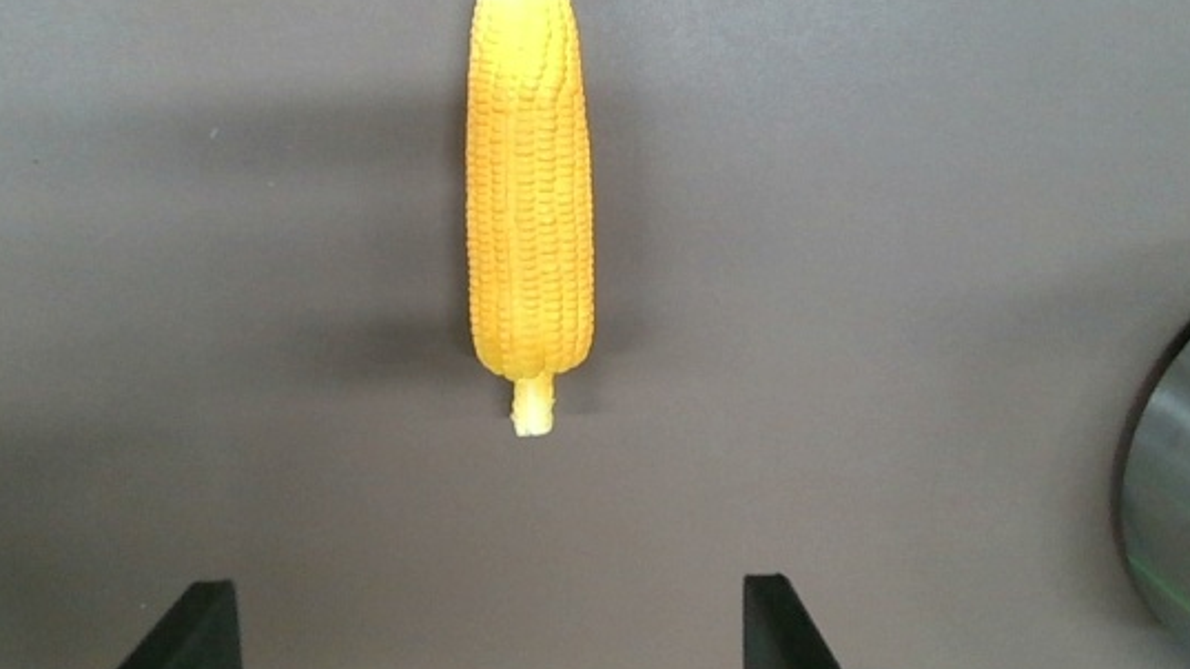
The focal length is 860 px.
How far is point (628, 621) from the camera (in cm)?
42.0
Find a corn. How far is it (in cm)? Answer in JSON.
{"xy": [528, 134], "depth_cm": 31.9}
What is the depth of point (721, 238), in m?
0.370
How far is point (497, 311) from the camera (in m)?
0.337
